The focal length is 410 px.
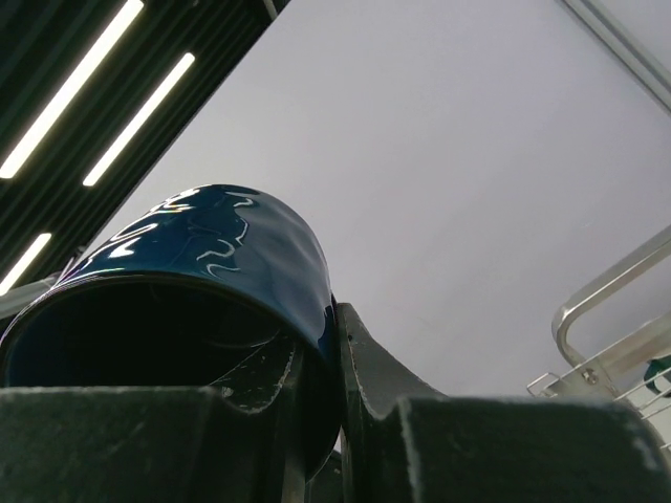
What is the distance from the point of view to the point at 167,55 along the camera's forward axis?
2.538 m

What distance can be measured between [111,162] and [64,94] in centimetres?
82.9

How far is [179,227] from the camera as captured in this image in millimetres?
117

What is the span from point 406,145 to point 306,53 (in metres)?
0.239

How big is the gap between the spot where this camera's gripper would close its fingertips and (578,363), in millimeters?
318

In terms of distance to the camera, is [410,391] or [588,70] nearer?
[410,391]

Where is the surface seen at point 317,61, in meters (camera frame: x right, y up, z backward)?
(-0.032, 0.344, -0.725)

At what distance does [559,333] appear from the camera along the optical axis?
0.357 meters

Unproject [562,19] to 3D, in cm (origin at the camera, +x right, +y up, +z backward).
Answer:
(38.9, 40.4, -69.6)

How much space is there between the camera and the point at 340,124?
743mm

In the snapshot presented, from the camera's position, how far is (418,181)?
2.479ft

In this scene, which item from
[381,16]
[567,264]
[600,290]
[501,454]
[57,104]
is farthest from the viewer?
[57,104]

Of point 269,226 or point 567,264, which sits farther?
point 567,264

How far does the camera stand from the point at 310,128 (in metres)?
0.747

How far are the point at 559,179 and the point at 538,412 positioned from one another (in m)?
0.826

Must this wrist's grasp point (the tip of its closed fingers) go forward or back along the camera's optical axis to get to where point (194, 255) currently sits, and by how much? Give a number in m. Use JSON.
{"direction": "back", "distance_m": 0.045}

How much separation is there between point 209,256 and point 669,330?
387mm

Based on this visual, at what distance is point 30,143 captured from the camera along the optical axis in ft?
6.881

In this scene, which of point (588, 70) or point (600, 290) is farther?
point (588, 70)

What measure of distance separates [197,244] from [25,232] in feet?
10.435

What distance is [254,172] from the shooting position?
765 millimetres

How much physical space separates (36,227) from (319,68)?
275.4cm

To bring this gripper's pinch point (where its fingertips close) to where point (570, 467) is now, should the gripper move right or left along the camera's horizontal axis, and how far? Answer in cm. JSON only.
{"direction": "right", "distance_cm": 2.1}

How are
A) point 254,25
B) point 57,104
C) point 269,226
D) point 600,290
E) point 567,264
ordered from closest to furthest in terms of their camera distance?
point 269,226 → point 600,290 → point 567,264 → point 57,104 → point 254,25

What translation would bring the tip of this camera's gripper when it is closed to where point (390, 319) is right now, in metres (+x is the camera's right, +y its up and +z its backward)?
(0.112, -0.105, -0.656)

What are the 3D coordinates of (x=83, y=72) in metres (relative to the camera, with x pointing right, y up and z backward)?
(-1.267, 0.916, -2.040)

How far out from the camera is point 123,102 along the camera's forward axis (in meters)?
2.516
